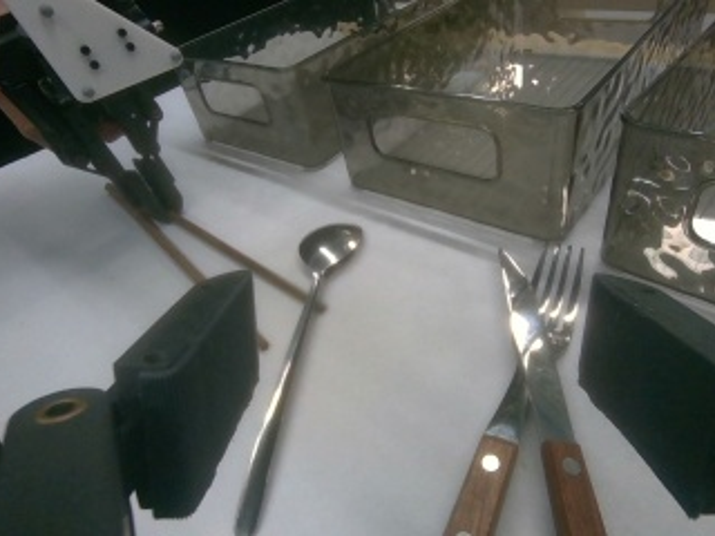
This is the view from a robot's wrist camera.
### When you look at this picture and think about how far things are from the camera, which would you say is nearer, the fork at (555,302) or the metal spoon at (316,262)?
The fork.

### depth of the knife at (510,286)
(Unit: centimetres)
Approx. 23.5 centimetres.

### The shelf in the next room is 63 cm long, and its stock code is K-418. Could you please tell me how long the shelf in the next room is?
The shelf in the next room is 63 cm long.

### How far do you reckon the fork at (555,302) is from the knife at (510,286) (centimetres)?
Approx. 2.2 centimetres.

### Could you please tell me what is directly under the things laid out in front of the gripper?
A white surface

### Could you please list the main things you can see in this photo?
Spoon, fork, knife, thin brown sticks, see-through bins, robot grippers

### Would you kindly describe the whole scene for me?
A metal spoon, a crossed knife and fork with wooden handles, and two thin brown sticks lie on a white surface. Behind them is a row of see-through grey bins. Dark gripper fingers frame the view, and another robot gripper reaches in at the upper left, near the sticks.

